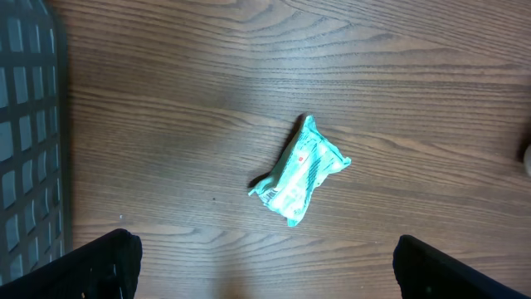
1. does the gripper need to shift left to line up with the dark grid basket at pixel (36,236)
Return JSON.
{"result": true}
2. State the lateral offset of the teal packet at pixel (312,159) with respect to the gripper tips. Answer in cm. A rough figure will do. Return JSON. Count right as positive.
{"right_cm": 5}
